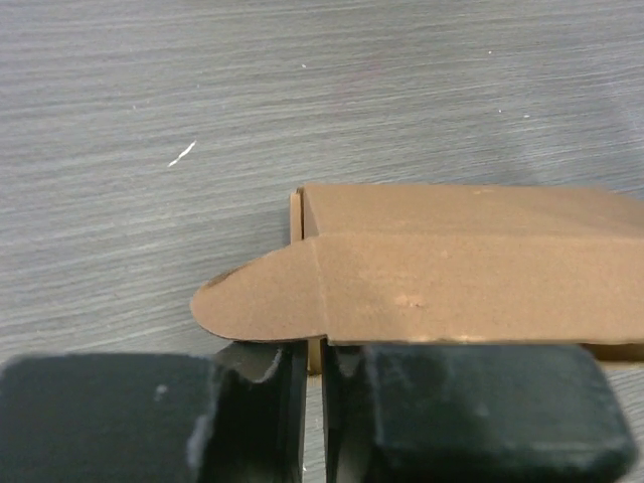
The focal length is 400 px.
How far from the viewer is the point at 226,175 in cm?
25.8

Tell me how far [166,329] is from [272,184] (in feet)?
0.359

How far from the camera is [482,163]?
28.2cm

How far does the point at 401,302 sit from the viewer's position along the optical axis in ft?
0.267

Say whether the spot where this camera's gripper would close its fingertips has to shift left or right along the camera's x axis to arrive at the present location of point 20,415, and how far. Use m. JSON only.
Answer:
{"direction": "left", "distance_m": 0.020}

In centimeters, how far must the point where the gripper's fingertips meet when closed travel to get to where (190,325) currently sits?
10.8

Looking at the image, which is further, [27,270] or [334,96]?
[334,96]

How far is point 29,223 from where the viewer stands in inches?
9.20

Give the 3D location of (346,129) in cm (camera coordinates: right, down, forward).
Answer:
(1.7, -8.1, 28.0)

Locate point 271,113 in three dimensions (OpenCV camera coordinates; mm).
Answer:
(-36, -92, 277)

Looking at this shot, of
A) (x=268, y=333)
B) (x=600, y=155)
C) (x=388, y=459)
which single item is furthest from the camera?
(x=600, y=155)

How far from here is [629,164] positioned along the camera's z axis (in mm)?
296

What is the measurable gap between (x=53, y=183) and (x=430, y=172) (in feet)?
0.803

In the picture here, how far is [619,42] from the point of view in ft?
1.112

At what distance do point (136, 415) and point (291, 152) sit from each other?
0.819 feet

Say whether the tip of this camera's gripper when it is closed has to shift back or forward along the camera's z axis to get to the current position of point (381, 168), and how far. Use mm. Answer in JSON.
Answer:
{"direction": "forward", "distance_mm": 123}

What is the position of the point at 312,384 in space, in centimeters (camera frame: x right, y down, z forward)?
(-0.6, 7.9, 22.1)

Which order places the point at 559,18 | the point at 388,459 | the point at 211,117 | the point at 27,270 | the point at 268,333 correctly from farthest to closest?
the point at 559,18 > the point at 211,117 > the point at 27,270 > the point at 268,333 > the point at 388,459

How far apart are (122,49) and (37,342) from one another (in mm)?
206

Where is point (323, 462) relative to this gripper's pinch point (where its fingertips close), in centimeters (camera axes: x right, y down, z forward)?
(0.4, 9.8, 5.9)

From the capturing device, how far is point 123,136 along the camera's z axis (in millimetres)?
259

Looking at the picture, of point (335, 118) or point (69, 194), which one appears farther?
point (335, 118)

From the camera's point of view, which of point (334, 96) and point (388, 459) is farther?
point (334, 96)

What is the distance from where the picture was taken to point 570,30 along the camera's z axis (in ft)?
1.107

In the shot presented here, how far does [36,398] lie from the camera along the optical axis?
32mm

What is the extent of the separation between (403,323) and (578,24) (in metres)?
0.393

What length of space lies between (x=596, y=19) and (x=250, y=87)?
0.312 metres
